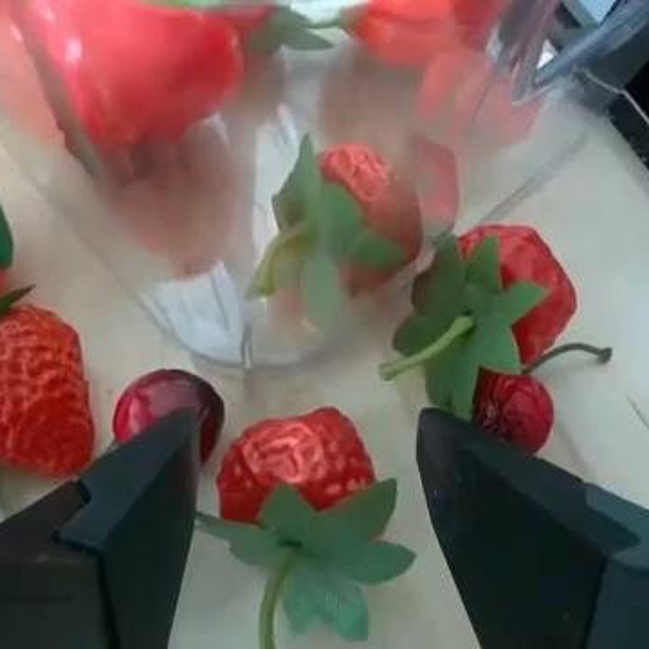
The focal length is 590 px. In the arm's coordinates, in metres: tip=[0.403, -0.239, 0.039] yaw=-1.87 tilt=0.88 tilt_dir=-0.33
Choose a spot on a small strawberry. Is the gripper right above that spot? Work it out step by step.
Small strawberry: pixel (294, 458)
Going straight down, the gripper lands at: (311, 432)
Gap right in the picture ~ -0.003 m
Gap up in the picture ~ -0.006 m
Picture right, in the arm's axes = (cos(yaw), sin(yaw)) = (cos(-1.87), sin(-1.87)) = (-0.295, -0.956)
Picture up, in the arm's axes = (-sin(yaw), cos(yaw)) = (0.956, -0.295)
Move = gap right * picture right + gap up * picture up = -0.003 * (-0.295, -0.956) + (-0.006) * (0.956, -0.295) = (-0.005, 0.005) m
New position = tip + move = (0.403, -0.239) + (-0.005, 0.005) = (0.398, -0.234) m
Length of the move = sqrt((-0.005)**2 + 0.005**2) = 0.007 m
Lined up (within 0.02 m)? 0.007 < 0.02, so yes
